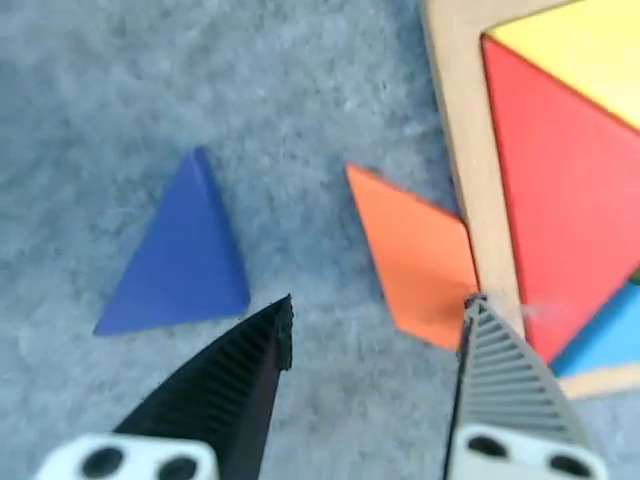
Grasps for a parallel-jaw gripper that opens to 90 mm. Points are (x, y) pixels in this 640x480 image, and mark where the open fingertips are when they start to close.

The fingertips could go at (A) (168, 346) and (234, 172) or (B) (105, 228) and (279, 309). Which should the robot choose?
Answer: B

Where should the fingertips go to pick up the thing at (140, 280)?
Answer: [[103, 216], [285, 313]]

